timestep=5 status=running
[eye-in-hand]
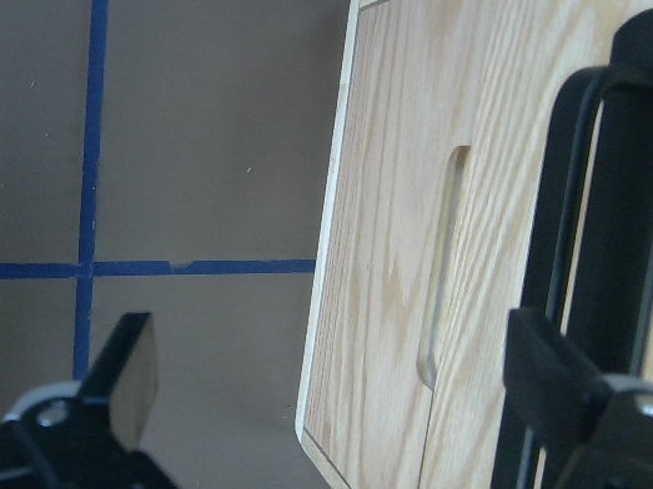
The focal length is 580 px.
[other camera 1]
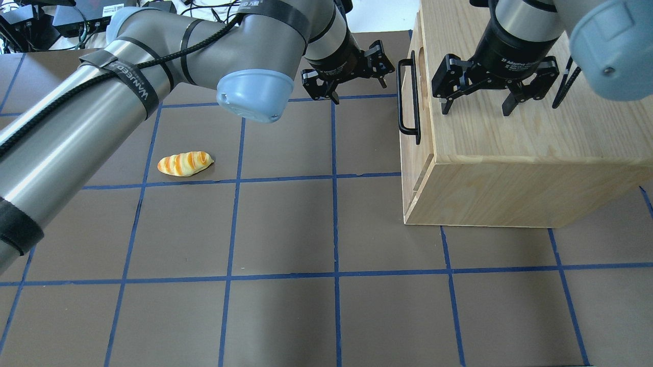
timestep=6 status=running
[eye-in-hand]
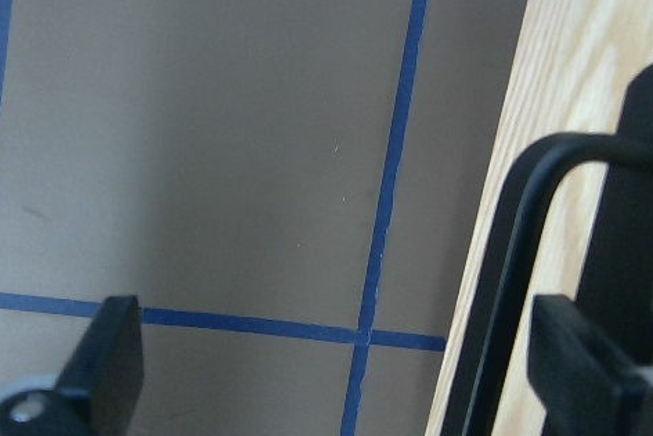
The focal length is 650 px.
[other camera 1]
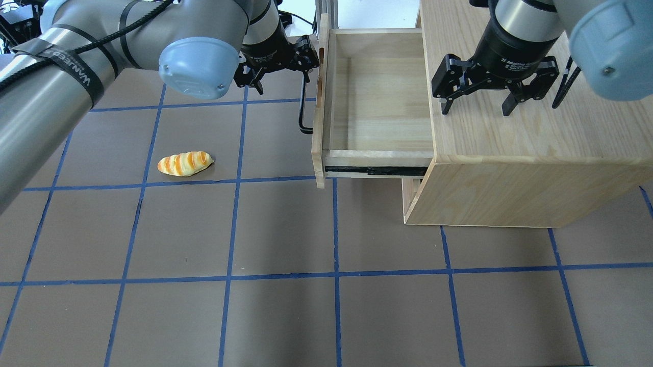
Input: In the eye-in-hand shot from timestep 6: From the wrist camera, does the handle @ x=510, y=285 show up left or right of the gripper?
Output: right
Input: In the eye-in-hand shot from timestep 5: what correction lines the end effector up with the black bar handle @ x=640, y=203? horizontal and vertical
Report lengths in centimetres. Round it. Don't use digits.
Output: ten centimetres right; three centimetres up
